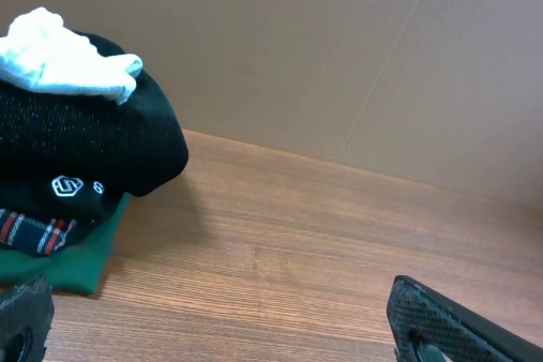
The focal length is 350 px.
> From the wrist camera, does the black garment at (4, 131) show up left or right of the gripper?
left
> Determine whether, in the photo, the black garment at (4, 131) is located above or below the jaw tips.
above
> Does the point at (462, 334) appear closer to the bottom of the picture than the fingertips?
yes
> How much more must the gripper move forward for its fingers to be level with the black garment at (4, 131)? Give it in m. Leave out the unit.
0.159
